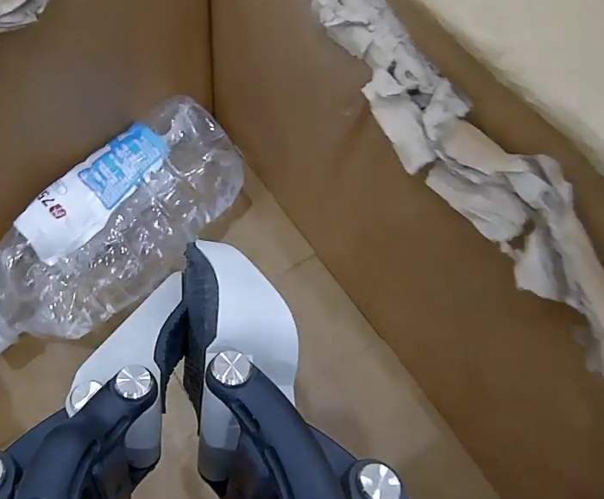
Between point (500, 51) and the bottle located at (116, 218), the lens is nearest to point (500, 51).
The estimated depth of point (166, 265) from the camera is 0.214 metres.
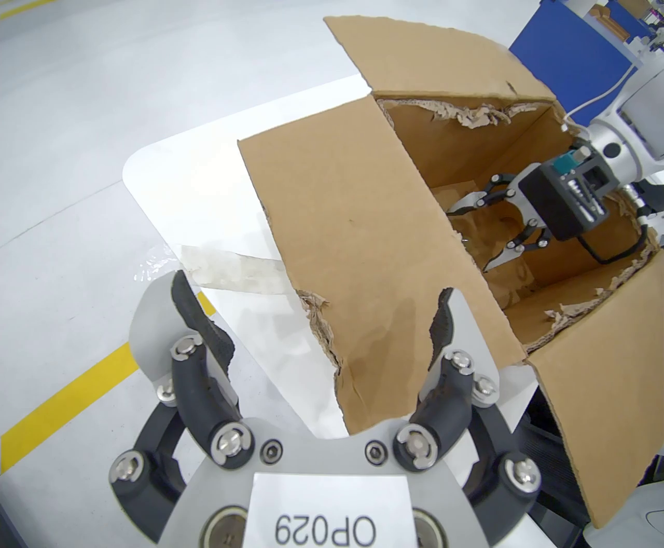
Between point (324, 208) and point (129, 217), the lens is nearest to point (324, 208).
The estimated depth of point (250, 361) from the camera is 0.265 metres.
